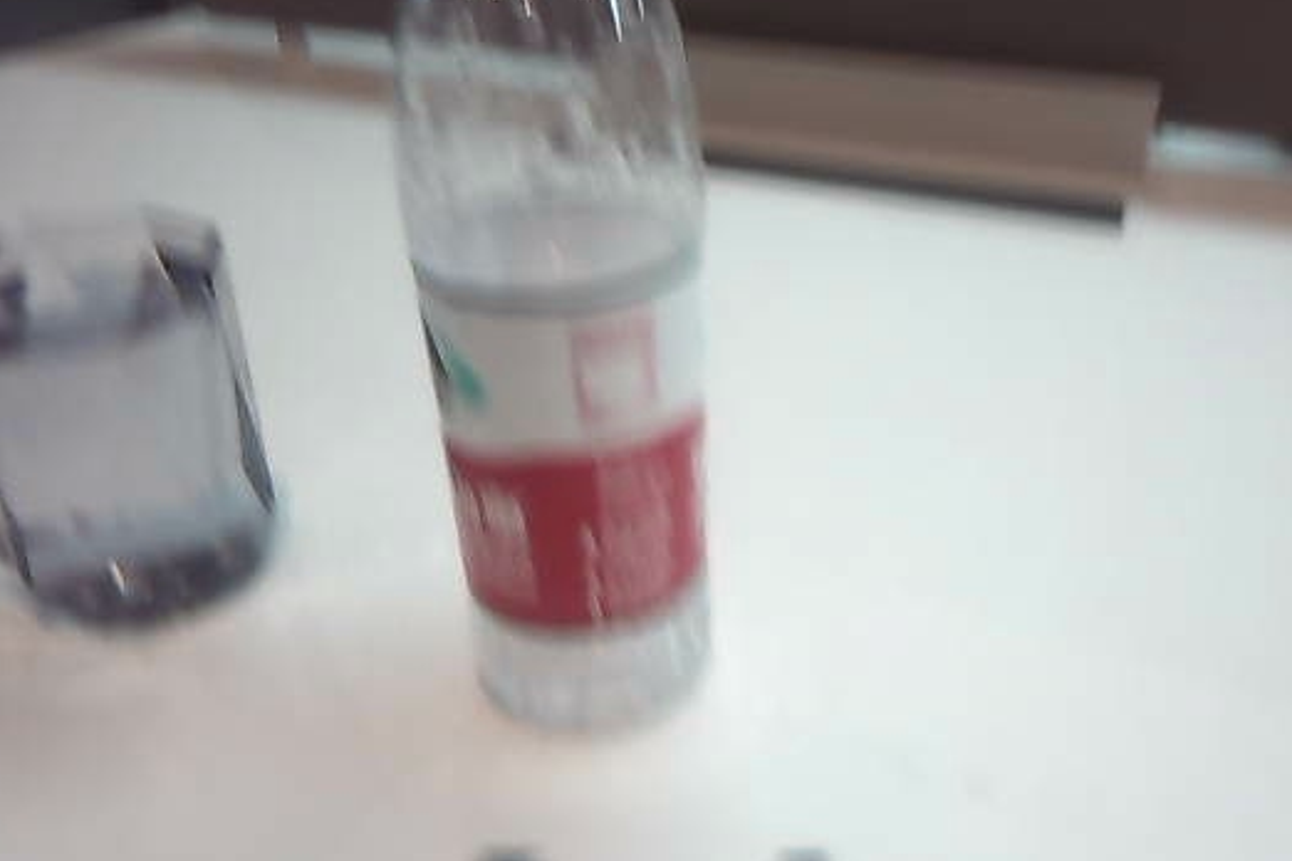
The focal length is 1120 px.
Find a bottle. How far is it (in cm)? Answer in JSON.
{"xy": [565, 359], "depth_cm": 23.1}
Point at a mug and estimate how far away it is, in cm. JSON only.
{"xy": [107, 421], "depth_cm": 28.6}
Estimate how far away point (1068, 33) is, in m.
0.675
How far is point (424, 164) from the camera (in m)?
0.217
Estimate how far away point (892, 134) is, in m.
0.718
